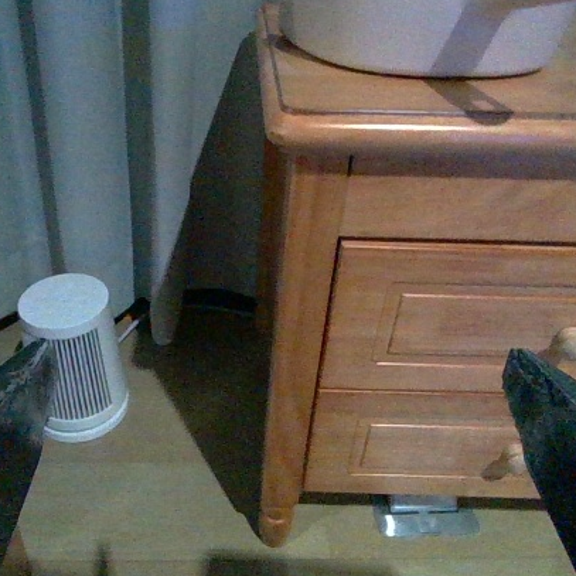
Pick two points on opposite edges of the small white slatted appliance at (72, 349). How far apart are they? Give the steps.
True size: about 22.4 cm
Edge pixels: (58, 276), (90, 439)
Apparent size = sqrt((90 - 58)^2 + (439 - 276)^2) = 166 px
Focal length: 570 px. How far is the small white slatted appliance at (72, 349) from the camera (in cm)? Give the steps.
Depth = focal length * true size / apparent size = 570 * 22.4 / 166 = 76.9 cm
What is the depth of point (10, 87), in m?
0.739
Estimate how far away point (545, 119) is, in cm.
33.8
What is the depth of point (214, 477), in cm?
71.3
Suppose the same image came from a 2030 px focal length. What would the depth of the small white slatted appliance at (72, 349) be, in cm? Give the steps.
Depth = focal length * true size / apparent size = 2030 * 22.4 / 166 = 273.9 cm
